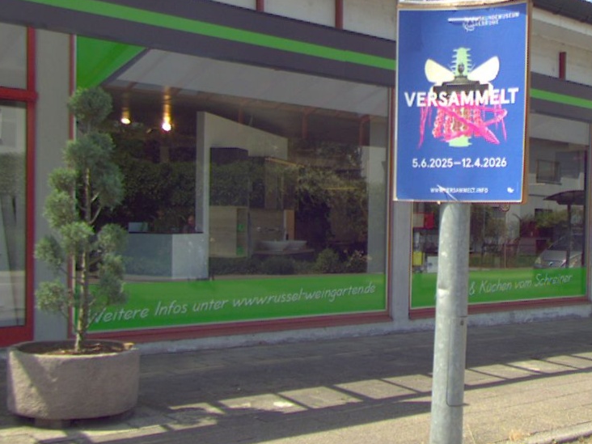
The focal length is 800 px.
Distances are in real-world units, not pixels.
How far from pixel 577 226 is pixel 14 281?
894 centimetres

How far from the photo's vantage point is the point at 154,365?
7.40 m

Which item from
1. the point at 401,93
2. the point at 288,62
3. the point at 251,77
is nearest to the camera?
the point at 401,93

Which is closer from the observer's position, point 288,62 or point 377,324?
point 288,62

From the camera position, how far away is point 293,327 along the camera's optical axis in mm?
9258

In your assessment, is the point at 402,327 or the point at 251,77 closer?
the point at 251,77

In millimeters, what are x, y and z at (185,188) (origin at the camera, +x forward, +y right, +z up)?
(9664, -1297, 380)

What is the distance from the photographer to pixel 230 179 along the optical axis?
9.62 metres

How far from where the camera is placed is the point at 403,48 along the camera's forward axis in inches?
148

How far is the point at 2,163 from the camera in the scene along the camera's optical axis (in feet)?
26.3

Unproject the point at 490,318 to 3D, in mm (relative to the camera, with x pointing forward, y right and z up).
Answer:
(11307, 2797, -1326)

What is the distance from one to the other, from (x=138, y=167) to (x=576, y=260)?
7305mm

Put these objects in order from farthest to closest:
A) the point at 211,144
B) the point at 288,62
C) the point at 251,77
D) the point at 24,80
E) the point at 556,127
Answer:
the point at 556,127 → the point at 211,144 → the point at 251,77 → the point at 24,80 → the point at 288,62

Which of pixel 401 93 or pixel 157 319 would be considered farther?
pixel 157 319

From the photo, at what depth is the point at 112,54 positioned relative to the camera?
8025 millimetres

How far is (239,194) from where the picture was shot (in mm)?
9701

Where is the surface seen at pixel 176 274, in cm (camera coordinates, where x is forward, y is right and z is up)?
(891, -130, -56)

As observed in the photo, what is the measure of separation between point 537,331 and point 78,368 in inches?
273

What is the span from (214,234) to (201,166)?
0.80m

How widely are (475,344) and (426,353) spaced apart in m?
0.95

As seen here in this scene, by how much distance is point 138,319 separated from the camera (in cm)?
820

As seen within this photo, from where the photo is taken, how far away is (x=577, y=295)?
12.6 m

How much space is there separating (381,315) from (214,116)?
3.14 metres
